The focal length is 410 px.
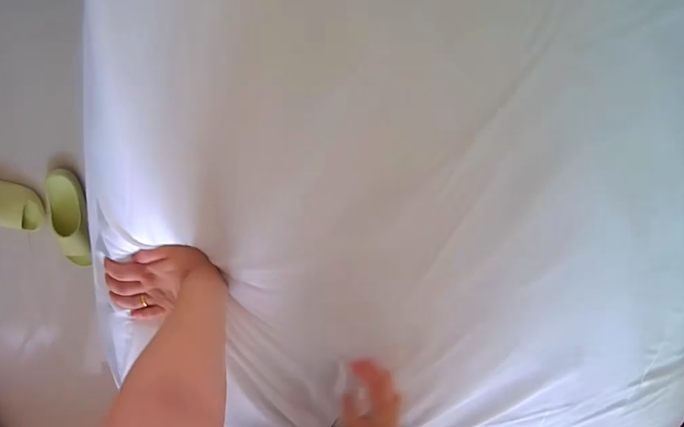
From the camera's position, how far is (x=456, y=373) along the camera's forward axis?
0.575 m

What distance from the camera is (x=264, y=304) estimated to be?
47.4cm

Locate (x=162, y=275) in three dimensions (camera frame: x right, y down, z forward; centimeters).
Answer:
(-21.2, 7.1, 45.4)

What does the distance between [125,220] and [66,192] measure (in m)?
0.603

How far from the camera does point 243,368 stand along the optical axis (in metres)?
0.511

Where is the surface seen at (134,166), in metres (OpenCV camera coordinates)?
(-0.198, -0.052, 0.365)

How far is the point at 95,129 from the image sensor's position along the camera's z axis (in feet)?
1.209

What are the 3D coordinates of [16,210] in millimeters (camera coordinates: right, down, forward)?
(-782, -41, 783)

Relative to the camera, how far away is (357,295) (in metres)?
0.477

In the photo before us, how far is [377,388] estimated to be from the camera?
1.637ft

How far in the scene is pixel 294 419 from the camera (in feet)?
1.933

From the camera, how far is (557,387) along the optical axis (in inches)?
26.44

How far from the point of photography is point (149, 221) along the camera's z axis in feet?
1.330
